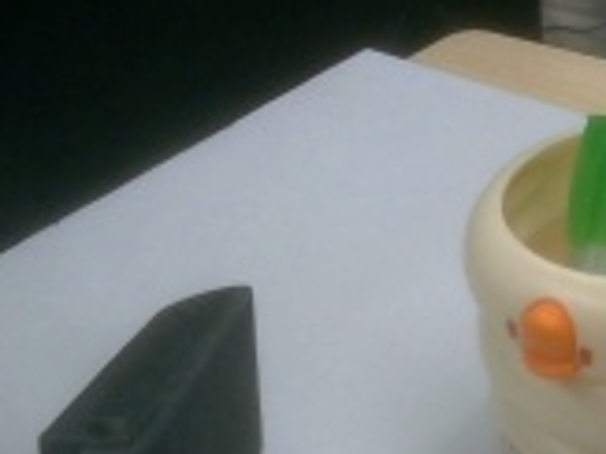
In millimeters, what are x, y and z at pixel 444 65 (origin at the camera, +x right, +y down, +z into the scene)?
(105, -119, 595)

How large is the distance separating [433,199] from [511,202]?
17.8cm

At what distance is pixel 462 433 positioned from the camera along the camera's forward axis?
0.957 ft

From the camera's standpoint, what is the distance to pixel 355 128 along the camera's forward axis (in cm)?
50.6

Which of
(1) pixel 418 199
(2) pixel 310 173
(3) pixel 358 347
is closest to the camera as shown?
(3) pixel 358 347

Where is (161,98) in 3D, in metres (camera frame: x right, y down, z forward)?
(-0.162, -0.151, 1.015)

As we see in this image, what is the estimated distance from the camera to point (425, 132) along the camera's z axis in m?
0.48

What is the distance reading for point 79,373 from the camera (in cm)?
38.3

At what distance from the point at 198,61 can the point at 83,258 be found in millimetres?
620

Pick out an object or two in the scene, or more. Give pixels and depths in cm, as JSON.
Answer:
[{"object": "orange duck bill", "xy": [548, 340], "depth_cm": 19.9}]

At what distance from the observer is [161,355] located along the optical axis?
0.233 feet

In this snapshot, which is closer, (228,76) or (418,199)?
(418,199)

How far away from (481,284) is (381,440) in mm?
101

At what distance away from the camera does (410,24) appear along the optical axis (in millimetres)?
1356

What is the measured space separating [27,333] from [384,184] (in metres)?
0.20

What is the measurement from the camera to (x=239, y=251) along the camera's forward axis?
43.0cm

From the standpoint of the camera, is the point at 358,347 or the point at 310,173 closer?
the point at 358,347

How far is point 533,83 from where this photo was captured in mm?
539
